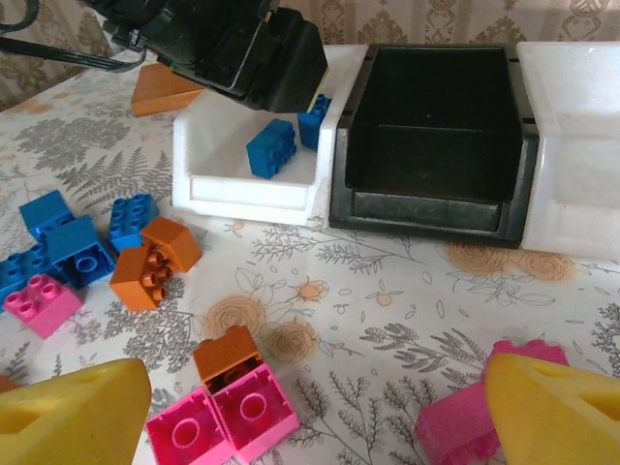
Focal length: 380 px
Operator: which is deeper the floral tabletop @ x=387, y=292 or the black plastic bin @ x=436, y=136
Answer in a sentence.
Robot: In terms of distance to the camera, between the floral tabletop @ x=387, y=292 and the black plastic bin @ x=436, y=136 the larger belongs to the black plastic bin.
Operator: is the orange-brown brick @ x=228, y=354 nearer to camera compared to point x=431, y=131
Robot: Yes
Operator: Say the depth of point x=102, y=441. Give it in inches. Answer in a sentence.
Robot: Point x=102, y=441 sits 3.0 in from the camera.
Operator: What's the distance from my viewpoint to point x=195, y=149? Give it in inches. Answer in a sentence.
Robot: Looking through the camera, point x=195, y=149 is about 11.4 in away.
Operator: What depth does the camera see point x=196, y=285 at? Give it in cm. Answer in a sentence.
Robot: The camera sees point x=196, y=285 at a depth of 26.9 cm.
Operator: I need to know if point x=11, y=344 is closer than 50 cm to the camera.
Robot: Yes
